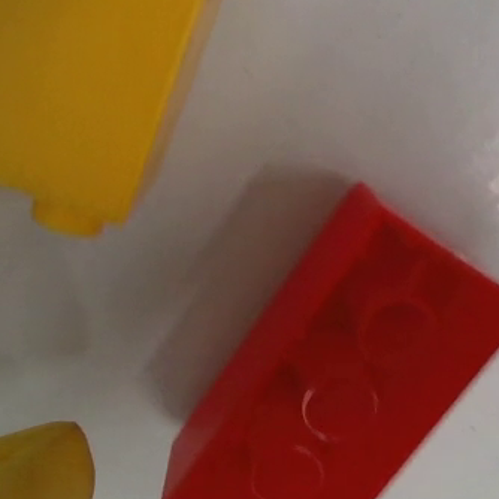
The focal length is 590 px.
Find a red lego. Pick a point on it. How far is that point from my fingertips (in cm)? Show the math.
Where the fingertips would meet: at (345, 452), depth ≈ 9.4 cm
Red lego: at (380, 327), depth ≈ 9.4 cm
Forward = object depth - fingertip depth = 9.4 - 9.4 = 0.0 cm
Right of the fingertips ≈ 0.6 cm
Down from the fingertips ≈ -2.0 cm
Distance = √(forward² + right² + down²) = √(0.0² + 0.6² + (-2.0)²) = 2.1 cm
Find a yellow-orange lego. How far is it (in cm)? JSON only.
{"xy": [47, 3], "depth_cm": 6.5}
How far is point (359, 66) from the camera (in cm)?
10.2
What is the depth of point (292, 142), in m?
0.105
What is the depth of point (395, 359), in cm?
9.6
